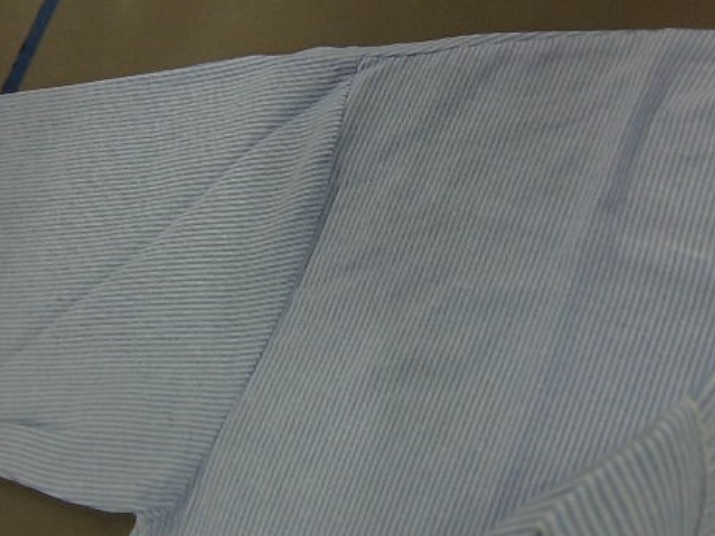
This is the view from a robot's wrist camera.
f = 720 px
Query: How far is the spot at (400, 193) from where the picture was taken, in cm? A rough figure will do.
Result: 31
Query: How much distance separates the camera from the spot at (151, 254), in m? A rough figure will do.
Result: 0.34
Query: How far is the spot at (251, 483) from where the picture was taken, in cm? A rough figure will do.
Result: 29
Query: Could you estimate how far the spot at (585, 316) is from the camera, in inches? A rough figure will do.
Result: 11
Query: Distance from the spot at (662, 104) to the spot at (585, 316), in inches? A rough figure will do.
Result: 4
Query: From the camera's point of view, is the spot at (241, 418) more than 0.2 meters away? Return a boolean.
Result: True
